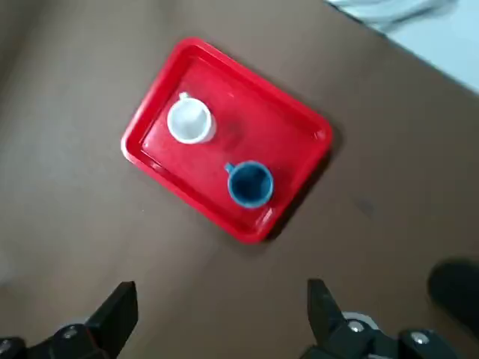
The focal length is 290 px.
Straight-line distance, the red tray near <296, 123> to the white cup near <189, 123> (centimetres)? Round it. Number only.
19
the white cup near <189, 123>, width
Report lengths in centimetres. Round it. Number only.
9
Where along the depth axis is the white cup near <189, 123>, counting from the camera (centimetres)? Round it. Number only.
51
